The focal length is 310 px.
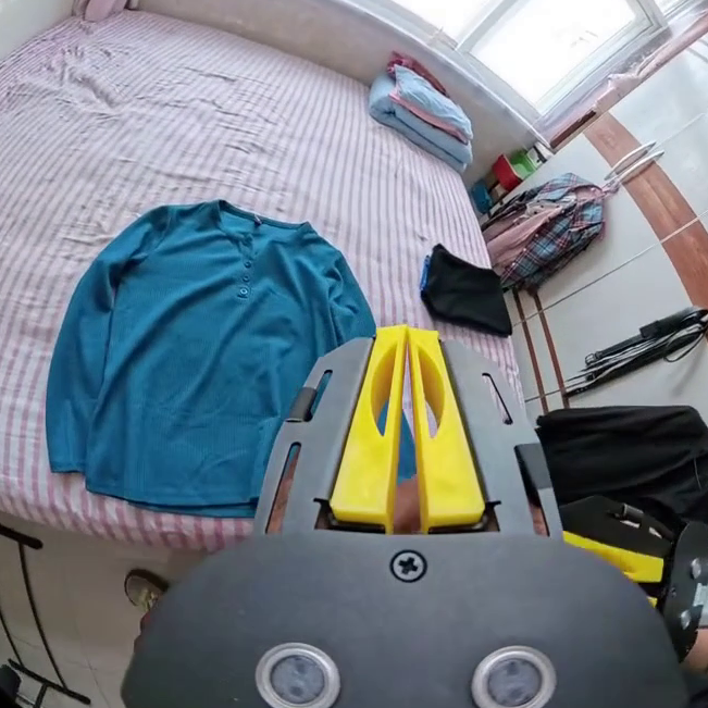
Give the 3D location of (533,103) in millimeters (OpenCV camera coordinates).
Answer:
(1492, -2176, 1791)

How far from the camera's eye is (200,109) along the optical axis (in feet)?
2.770

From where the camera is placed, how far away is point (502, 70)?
1557 mm

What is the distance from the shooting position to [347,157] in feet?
3.655

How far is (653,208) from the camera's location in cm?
103.0

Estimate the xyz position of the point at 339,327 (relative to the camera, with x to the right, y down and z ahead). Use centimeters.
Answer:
(-3.6, -6.5, 76.8)

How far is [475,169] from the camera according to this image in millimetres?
2195

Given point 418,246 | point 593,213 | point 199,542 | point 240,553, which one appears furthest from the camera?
point 593,213

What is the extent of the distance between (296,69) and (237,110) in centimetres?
69.3

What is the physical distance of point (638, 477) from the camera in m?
0.912

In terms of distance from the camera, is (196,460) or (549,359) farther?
(549,359)

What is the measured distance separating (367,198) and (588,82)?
96.24 inches

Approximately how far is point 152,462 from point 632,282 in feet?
6.840

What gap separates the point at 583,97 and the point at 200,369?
3.178 metres

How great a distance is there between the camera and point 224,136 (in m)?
0.859

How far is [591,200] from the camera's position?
131.8 centimetres

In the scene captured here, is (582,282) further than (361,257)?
Yes

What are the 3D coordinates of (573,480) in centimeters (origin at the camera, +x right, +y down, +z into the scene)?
(104.6, 64.8, 118.3)

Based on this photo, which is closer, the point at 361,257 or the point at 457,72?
the point at 361,257

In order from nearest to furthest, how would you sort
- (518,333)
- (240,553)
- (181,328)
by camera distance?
(240,553)
(181,328)
(518,333)

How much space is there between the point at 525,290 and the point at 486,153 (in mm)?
1234

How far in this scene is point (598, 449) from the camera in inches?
45.03

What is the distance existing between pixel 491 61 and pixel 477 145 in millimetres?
724
